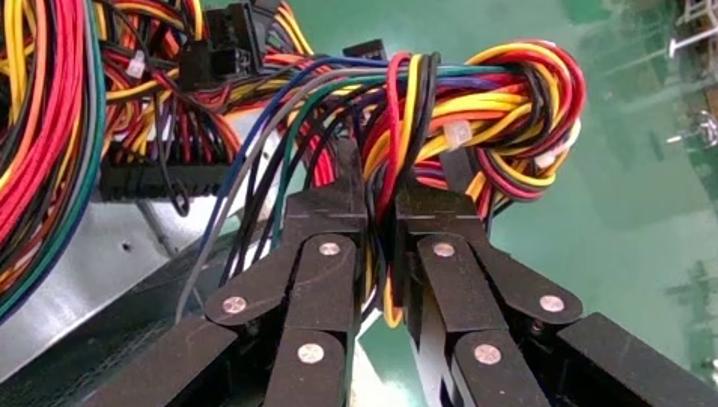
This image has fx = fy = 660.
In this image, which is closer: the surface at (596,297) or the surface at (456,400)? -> surface at (456,400)
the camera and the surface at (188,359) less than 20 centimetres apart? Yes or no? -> Yes
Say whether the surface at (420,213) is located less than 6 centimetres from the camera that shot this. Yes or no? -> No
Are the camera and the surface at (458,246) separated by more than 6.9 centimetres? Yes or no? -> Yes
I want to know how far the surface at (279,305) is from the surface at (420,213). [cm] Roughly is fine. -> 4
